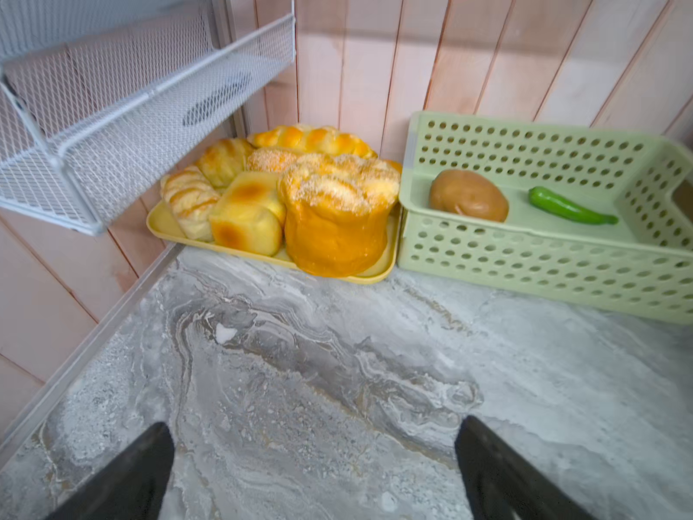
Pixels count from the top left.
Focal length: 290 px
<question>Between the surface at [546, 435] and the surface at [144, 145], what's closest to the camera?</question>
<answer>The surface at [144, 145]</answer>
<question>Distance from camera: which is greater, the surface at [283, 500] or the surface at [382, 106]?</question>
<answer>The surface at [382, 106]</answer>
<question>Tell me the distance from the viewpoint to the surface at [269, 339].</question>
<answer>Approximately 26.1 centimetres</answer>
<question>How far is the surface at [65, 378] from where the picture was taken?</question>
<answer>Approximately 23.4 centimetres</answer>
